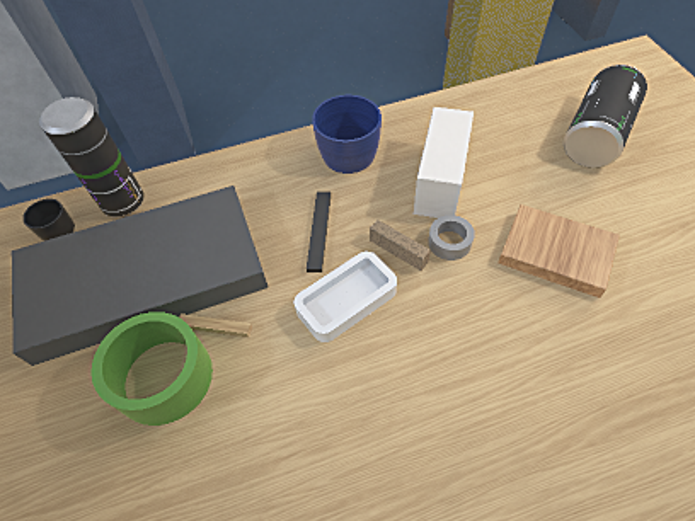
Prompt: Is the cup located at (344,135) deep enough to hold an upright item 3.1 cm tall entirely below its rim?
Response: yes

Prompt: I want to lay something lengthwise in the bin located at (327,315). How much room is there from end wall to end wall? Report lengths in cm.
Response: 8.7 cm

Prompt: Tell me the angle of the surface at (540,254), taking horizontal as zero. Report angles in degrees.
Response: 0 degrees

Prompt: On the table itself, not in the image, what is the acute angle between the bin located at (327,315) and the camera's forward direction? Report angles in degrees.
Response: 57 degrees

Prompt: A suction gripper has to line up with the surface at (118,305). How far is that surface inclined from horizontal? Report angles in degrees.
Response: 0 degrees

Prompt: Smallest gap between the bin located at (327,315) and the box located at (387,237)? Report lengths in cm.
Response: 2.3 cm

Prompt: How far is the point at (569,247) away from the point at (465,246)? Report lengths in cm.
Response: 11.0 cm

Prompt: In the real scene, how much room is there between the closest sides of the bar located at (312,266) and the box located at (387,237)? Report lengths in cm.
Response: 5.0 cm

